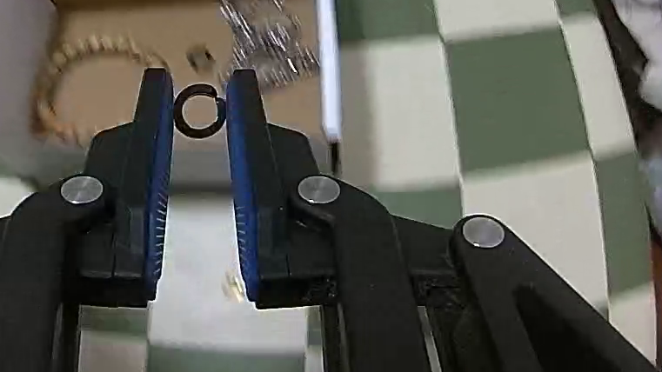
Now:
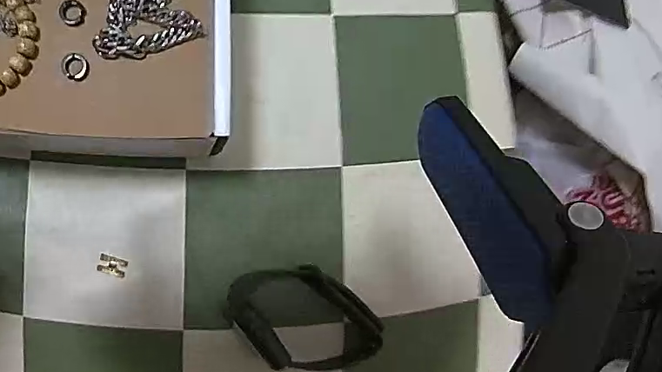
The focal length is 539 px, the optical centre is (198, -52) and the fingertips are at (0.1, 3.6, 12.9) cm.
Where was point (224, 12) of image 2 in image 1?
[325, 28]
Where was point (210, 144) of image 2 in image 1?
[329, 157]
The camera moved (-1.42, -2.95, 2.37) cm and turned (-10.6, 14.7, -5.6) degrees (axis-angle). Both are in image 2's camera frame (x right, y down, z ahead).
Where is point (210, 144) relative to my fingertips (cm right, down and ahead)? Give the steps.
In image 1: (329, 157)
Lens distortion: noticeable, but triangulation still works here
Corrected for the turn = (329, 157) rotated by (10.6, -14.7, 5.6) degrees = (170, 49)
Disparity in y = 49 - 144 = -95 px
Pixels from centre = 49 - (-52) = 101 px
Depth = (focal length * move down - pixels from centre * move ahead) / disparity = (539 * (-2.95) - 101 * 2.37) / (-95) = (-1590.05 - 239.37) / (-95) = -1829.42 / (-95) = 19.3 cm
Right of the camera ~ 0.5 cm
Down from the camera ~ 7.4 cm
Offset = (right, down, depth) - fingertips = (0.5, 7.4, 19.3) - (0.1, 3.6, 12.9) = (0.4, 3.8, 6.4) cm
If I closed now, would that point be between the fingertips? no
